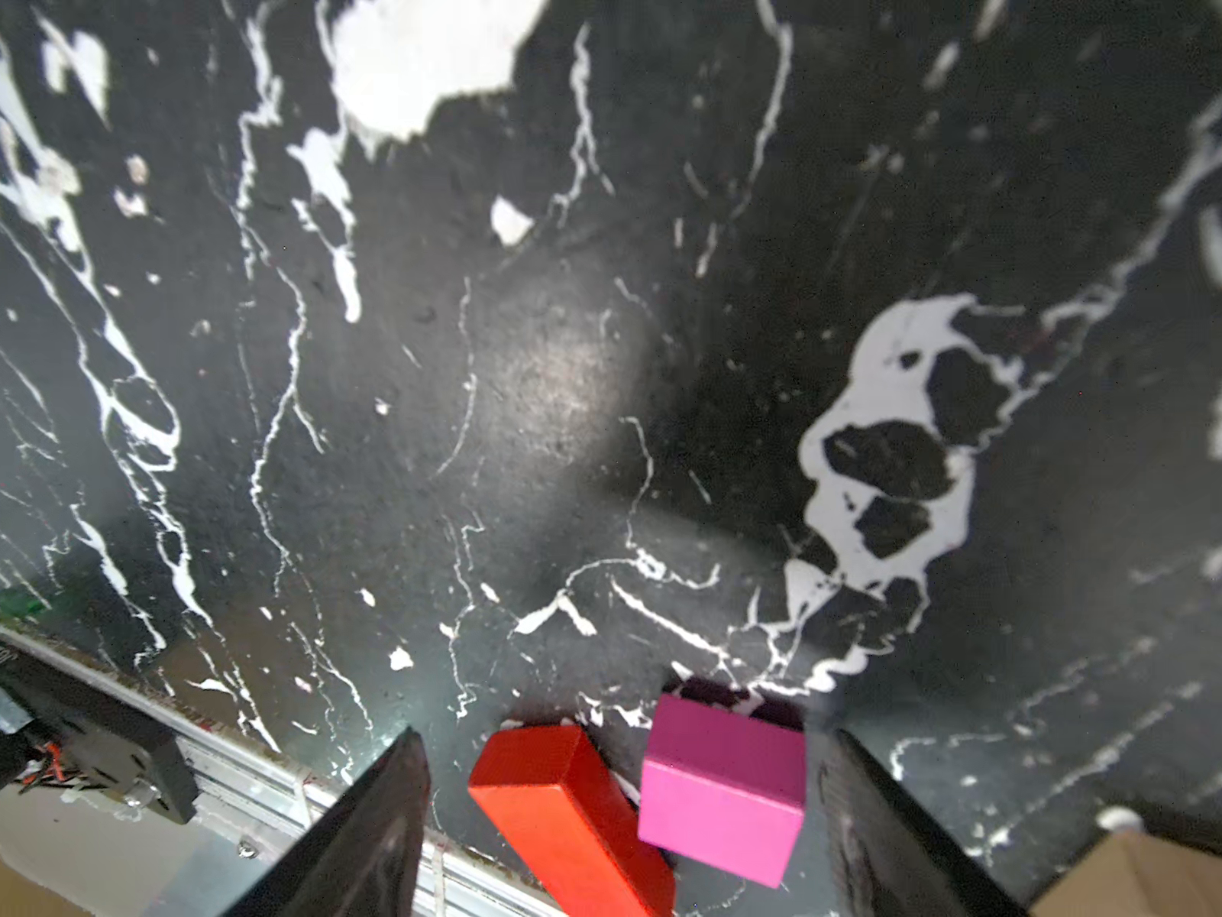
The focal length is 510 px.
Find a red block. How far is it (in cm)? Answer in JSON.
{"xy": [544, 788], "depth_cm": 11.5}
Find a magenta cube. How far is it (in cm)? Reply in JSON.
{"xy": [722, 807], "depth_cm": 9.9}
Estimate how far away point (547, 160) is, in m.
0.07
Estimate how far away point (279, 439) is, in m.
0.11
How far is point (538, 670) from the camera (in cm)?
12.0
